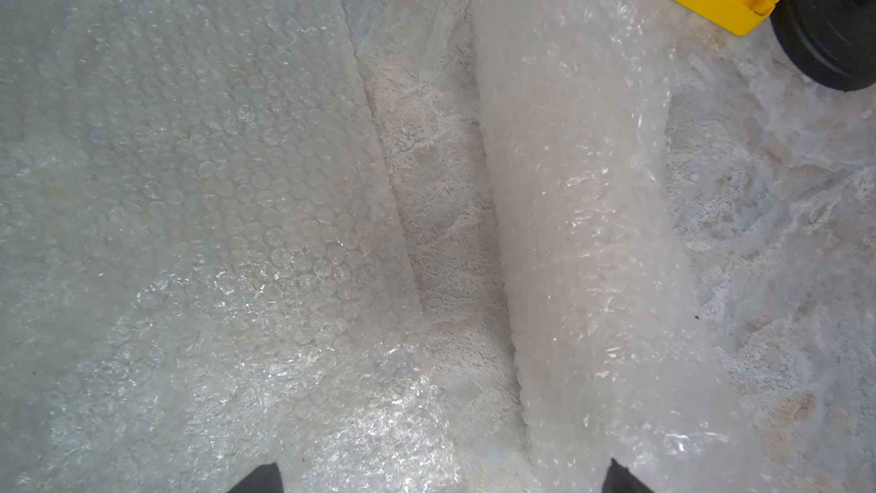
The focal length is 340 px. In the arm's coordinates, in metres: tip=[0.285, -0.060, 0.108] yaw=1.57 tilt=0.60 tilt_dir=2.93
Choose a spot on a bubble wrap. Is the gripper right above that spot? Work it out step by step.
Bubble wrap: pixel (182, 202)
Going straight down, the gripper lands at: (423, 394)
Offset right in the picture ≈ -0.128 m
Offset up in the picture ≈ 0.096 m
Picture right, in the arm's axes = (cos(yaw), sin(yaw)) = (cos(1.57), sin(1.57)) = (0.001, 1.000)
Picture up, in the arm's axes = (-sin(yaw), cos(yaw)) = (-1.000, 0.001)
Move = offset right · picture right + offset up · picture up = -0.128 · (0.001, 1.000) + 0.096 · (-1.000, 0.001) = (-0.096, -0.128) m
New position = tip + move = (0.285, -0.060) + (-0.096, -0.128) = (0.189, -0.188) m
Length of the move = √((-0.096)² + (-0.128)²) = 0.160 m
Lined up (within 0.02 m)? 0.160 ≥ 0.02, so no
